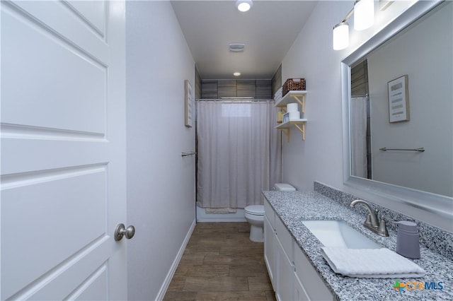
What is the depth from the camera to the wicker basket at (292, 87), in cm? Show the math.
Edges: (281, 88), (305, 82)
True size across the line of sight ≈ 25.8 cm
Size in pixels = sqrt((305 - 281)^2 + (88 - 82)^2) = 25 px
Focal length ≈ 200 px
Distance = focal length * true size / size in pixels = 200 * 25.8 / 25 = 206.4 cm
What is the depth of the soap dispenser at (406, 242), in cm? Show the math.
Edges: (408, 220), (408, 258)
True size across the line of sight ≈ 14.1 cm
Size in pixels = 258 - 220 = 38 px
Distance = focal length * true size / size in pixels = 200 * 14.1 / 38 = 74.2 cm
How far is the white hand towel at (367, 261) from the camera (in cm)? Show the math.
Edges: (328, 264), (419, 265)
True size across the line of sight ≈ 30.1 cm
Size in pixels = sqrt((419 - 328)^2 + (265 - 264)^2) = 91 px
Distance = focal length * true size / size in pixels = 200 * 30.1 / 91 = 66.2 cm
